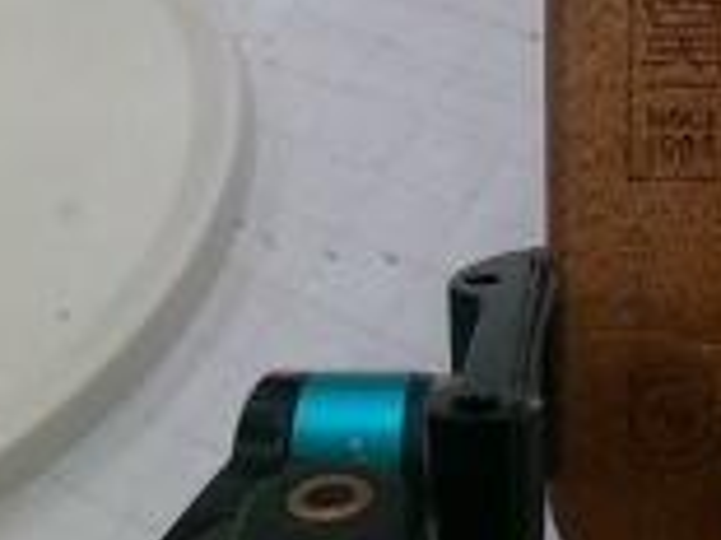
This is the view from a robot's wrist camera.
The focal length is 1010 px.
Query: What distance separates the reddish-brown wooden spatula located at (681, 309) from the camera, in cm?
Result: 8.8
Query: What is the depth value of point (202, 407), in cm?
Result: 23.0
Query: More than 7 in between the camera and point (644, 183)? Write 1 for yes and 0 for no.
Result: 0
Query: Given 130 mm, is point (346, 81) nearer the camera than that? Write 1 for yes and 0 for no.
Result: 0
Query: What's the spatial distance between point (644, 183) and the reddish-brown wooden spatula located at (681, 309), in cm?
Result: 1.2
